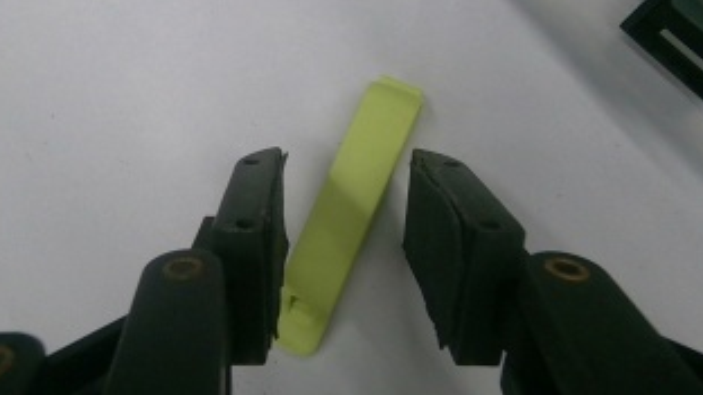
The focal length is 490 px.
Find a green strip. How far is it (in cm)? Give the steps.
Location: (350, 211)
Endpoints: (284, 349), (398, 81)
Apparent size = sqrt((398 - 284)**2 + (349 - 81)**2) = 291 px
Actual size ~ 6.7 cm
Distance = focal length * actual size / apparent size = 490 * 6.7 / 291 = 11.3 cm
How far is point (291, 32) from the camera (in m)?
0.13
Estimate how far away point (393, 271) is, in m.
0.11
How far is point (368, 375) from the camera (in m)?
0.11
